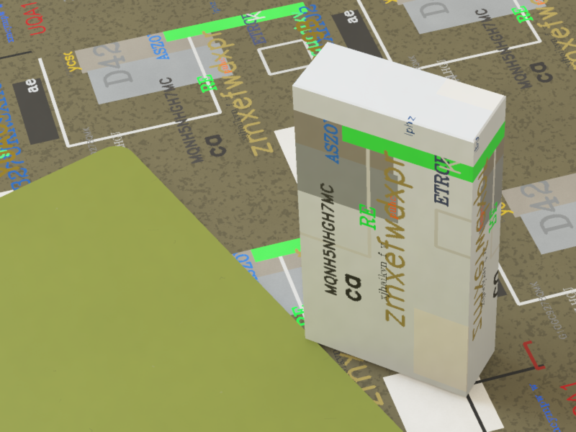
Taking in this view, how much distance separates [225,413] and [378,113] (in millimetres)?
195

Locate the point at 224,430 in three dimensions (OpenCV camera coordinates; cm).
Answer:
(-3.2, 10.9, 101.7)

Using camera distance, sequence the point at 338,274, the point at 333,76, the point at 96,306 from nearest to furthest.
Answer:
the point at 333,76
the point at 338,274
the point at 96,306

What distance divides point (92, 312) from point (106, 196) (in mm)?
90

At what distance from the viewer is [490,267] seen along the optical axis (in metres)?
0.99

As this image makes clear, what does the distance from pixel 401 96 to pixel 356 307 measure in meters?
0.14

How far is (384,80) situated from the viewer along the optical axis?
93.8cm

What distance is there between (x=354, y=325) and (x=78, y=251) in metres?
0.18

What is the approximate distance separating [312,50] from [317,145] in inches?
11.33

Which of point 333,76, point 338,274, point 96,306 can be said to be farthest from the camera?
point 96,306

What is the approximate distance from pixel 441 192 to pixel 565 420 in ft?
0.51

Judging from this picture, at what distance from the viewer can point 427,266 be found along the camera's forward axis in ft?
3.20

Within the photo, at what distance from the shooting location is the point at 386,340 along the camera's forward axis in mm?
1027

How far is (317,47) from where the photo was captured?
1238 mm

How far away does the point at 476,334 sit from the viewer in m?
1.01

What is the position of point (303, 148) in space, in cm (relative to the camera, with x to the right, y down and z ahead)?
(0.7, -3.2, 96.3)

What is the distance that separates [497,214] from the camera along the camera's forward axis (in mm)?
974

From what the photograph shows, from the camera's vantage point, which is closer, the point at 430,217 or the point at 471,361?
the point at 430,217

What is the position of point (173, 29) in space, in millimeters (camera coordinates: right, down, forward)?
(-72, -117, 1257)

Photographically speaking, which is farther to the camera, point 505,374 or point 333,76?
point 505,374

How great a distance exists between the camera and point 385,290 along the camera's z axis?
1002mm

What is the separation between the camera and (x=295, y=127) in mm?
957
